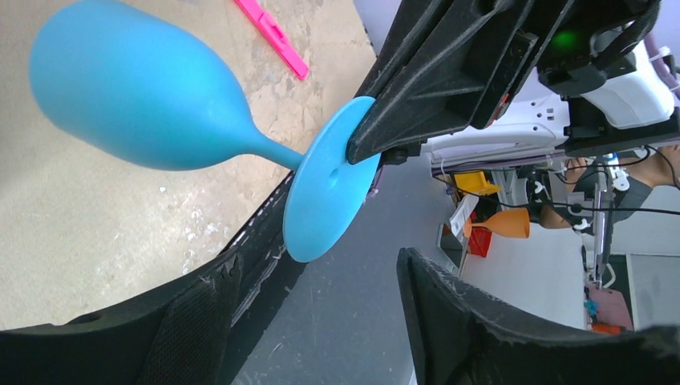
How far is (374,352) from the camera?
2.017 ft

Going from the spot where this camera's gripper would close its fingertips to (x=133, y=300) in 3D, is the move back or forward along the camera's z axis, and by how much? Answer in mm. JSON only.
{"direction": "back", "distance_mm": 61}

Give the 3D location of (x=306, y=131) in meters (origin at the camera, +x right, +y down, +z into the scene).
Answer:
(-0.060, -0.099, 0.538)

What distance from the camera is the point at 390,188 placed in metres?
0.708

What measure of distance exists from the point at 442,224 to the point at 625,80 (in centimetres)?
62.1

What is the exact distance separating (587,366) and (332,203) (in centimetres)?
11.2

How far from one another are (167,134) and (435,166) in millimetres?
780

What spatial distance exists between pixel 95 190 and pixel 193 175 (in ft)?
0.317

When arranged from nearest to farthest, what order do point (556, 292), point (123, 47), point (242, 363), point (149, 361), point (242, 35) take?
1. point (149, 361)
2. point (123, 47)
3. point (242, 363)
4. point (242, 35)
5. point (556, 292)

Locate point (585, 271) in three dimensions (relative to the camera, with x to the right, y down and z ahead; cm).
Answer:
(178.9, 56.2, 253.6)

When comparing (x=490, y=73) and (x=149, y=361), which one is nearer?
(x=149, y=361)

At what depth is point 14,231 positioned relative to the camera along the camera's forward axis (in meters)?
0.266

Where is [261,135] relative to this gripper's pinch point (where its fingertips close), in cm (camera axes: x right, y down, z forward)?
(-3.2, -5.4, 1.5)

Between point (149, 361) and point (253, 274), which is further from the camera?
point (253, 274)

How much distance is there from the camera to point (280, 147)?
0.517ft

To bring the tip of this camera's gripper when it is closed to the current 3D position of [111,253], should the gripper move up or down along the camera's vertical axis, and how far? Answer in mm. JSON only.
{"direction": "down", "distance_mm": 28}

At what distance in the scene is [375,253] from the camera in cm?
64.6

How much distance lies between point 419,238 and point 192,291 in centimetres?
72.9

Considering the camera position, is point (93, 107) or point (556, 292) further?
point (556, 292)

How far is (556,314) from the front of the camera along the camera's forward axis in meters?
2.304

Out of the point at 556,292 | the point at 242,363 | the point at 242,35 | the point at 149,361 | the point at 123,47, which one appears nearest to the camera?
the point at 149,361

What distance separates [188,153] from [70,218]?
21.1 centimetres

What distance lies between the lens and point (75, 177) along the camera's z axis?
11.75 inches

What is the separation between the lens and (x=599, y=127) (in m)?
0.430

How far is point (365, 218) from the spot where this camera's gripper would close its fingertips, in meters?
0.484

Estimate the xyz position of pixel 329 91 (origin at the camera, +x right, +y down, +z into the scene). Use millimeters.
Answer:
(-27, -179, 590)

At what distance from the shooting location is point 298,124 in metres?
0.524
